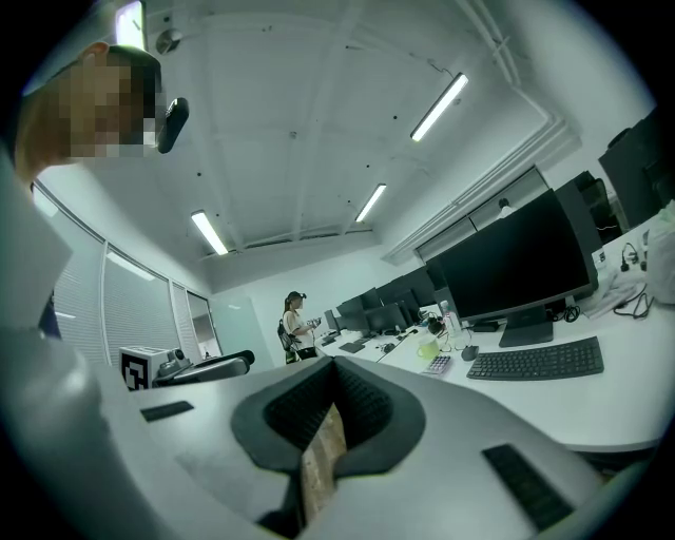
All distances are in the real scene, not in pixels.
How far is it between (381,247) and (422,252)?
133.7 centimetres

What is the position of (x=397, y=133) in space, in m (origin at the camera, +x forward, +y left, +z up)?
(2.179, -1.053, 2.508)

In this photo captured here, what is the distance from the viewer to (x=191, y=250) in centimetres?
259.9

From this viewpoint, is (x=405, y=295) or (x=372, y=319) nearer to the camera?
(x=405, y=295)

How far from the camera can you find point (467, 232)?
2.945 metres

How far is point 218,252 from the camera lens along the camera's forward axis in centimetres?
243.2

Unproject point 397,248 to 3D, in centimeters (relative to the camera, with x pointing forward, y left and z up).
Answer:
(429.5, -167.3, 73.8)

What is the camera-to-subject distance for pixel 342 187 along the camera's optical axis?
3.204 meters

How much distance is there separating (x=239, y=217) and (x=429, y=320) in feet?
11.852

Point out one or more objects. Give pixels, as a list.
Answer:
- big monitor (518, 264)

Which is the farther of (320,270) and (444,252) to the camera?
(320,270)

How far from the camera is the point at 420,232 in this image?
11.731 ft

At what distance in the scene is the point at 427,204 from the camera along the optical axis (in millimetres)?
3272

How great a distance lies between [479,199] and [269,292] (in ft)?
16.243

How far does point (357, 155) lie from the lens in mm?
2505

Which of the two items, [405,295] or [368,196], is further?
[368,196]

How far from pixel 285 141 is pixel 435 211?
3306mm

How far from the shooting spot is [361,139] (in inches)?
86.27
